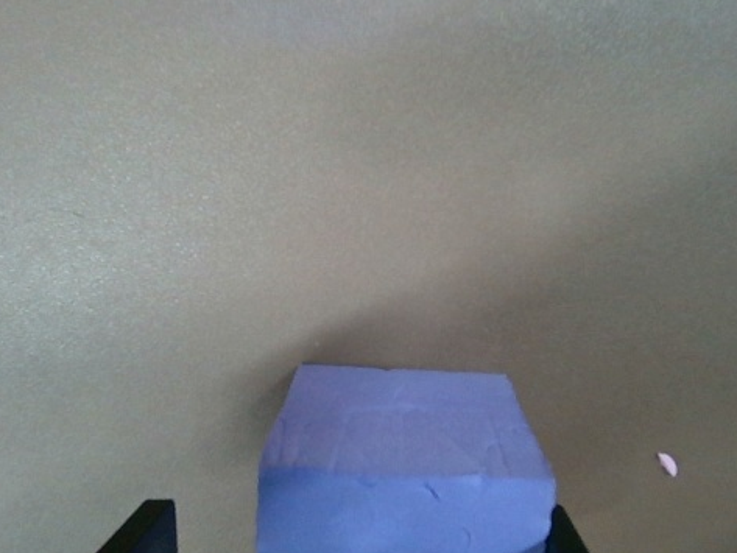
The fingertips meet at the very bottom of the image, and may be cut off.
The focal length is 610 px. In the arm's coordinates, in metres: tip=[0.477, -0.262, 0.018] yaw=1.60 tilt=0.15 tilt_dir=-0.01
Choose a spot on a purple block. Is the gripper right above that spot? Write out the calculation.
Purple block: at (404, 517)
Where the gripper would land: (355, 534)
Gap right in the image ~ 0.014 m
Gap up in the image ~ 0.028 m
Image right, in the arm's axes = (cos(yaw), sin(yaw)) = (cos(1.60), sin(1.60)) = (-0.029, 1.000)
Image up, in the arm's axes = (-sin(yaw), cos(yaw)) = (-1.000, -0.029)
Move = gap right * image right + gap up * image up = 0.014 * (-0.029, 1.000) + 0.028 * (-1.000, -0.029) = (-0.028, 0.013) m
Goal = tip + move = (0.477, -0.262) + (-0.028, 0.013) = (0.449, -0.249) m
Distance to move = sqrt((-0.028)**2 + 0.013**2) = 0.031 m
Lined up (within 0.02 m)? 0.031 >= 0.02, so no
